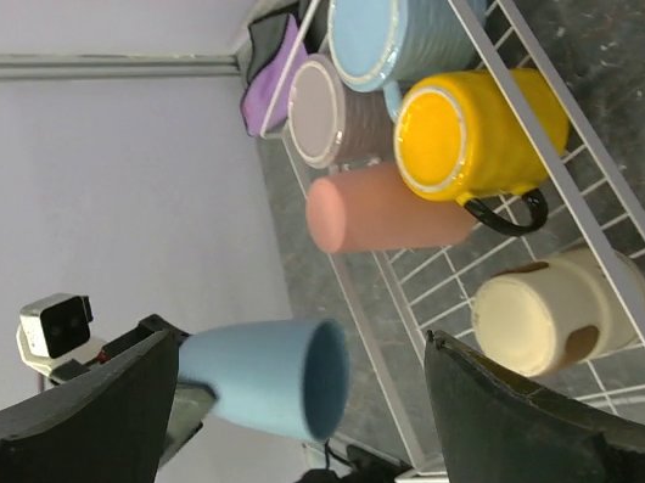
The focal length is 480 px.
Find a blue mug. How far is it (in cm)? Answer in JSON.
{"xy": [387, 43], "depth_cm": 33.3}
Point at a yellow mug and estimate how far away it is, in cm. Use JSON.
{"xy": [464, 149], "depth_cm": 29.3}
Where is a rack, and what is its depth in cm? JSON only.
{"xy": [639, 382], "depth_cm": 35.6}
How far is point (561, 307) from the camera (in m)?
0.269
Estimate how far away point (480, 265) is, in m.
0.473
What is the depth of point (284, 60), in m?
0.700
